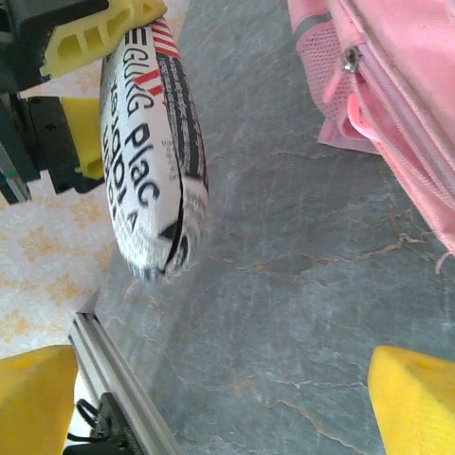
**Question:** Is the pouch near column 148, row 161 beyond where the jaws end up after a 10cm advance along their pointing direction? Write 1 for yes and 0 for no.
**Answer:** 0

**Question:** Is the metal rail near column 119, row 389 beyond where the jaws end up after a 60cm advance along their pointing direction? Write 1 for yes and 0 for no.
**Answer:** 0

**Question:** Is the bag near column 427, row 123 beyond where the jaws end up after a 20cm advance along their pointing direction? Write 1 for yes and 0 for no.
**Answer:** 0

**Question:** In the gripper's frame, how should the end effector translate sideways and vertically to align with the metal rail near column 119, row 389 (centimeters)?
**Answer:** Left by 12.9cm and down by 31.5cm.

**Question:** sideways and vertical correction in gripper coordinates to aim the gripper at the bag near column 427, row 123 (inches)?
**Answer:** Right by 3.2in and up by 1.8in.

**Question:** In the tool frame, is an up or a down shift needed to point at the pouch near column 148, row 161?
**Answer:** Up.

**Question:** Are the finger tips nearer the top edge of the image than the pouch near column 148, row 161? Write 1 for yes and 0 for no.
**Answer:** 0.

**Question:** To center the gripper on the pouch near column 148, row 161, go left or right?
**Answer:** Left.

